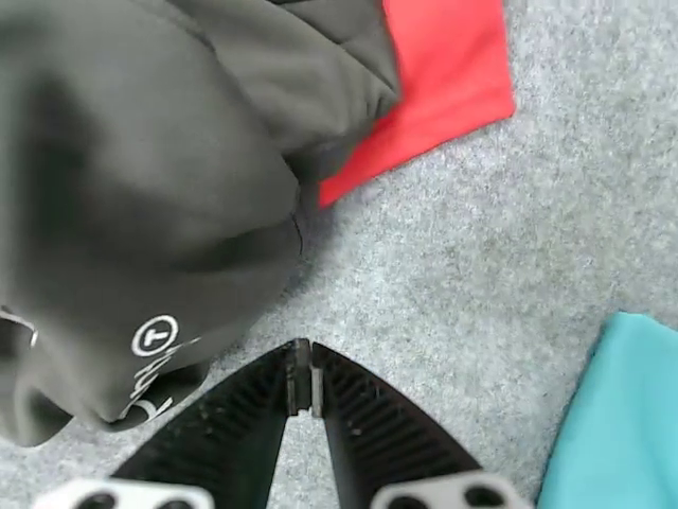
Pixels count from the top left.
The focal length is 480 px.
The dark shirt near <137, 190> lies at roughly 116 mm from the camera.
In this image, the depth of the point at <375, 24> is roughly 161 mm.
Of the pair the point at <308, 434> and the point at <248, 287>, the one farther out is the point at <308, 434>.
The point at <213, 299> has a depth from the camera of 135 mm.
The range from the camera to the point at <379, 303> is 206 mm.
Seen from the camera, the point at <639, 287> lies further off than the point at <278, 419> by about 102 mm.
